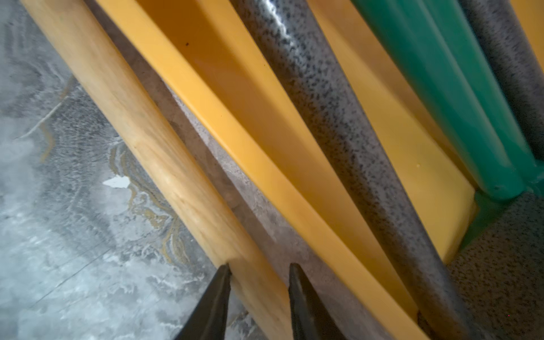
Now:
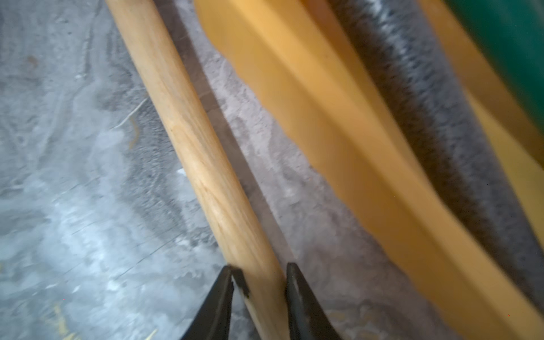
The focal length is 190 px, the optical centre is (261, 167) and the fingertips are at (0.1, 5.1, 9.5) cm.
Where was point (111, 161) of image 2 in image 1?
[18, 176]
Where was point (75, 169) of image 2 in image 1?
out of view
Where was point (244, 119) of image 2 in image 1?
[179, 124]
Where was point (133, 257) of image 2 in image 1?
[52, 280]
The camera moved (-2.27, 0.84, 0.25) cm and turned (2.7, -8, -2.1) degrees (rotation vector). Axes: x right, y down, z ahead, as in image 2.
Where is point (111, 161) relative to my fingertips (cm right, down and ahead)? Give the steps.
Match in image 1: (18, 176)
Lens distortion: small
With the camera's turn undone = (18, 176) rotated by (-2.7, 8, 2.1) degrees = (77, 176)
Disparity in x = 77 - 111 = -34 px
Pixels from centre = 77 - 261 = -184 px
Depth = (focal length * move right - pixels from centre * move ahead) / disparity = (190 * (-2.27) - (-184) * 0.25) / (-34) = (-431.3 - (-46)) / (-34) = -385.3 / (-34) = 11.3 cm
Right of the camera = (x - centre x) * depth / focal length = (111 - 261) * 11.3 / 190 = -8.9 cm
Down from the camera = (y - centre y) * depth / focal length = (161 - 167) * 11.3 / 190 = -0.4 cm
Offset = (right, down, depth) - fingertips = (-8.9, -0.4, 11.3) - (0.1, 5.1, 9.5) = (-9.0, -5.5, 1.8) cm
Would the fingertips close on that exact spot? no
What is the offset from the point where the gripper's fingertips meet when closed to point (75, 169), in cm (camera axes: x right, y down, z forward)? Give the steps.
Match in image 1: out of view, so can't triangulate
Depth by eye ≈ 10.8 cm
Right of the camera = (x - centre x) * depth / focal length = (75 - 261) * 10.8 / 190 = -10.6 cm
Down from the camera = (y - centre y) * depth / focal length = (169 - 167) * 10.8 / 190 = 0.1 cm
Offset = (right, down, depth) - fingertips = (-10.6, 0.1, 10.8) - (0.1, 5.1, 9.5) = (-10.7, -5.0, 1.3) cm
Would the fingertips close on that exact spot? no
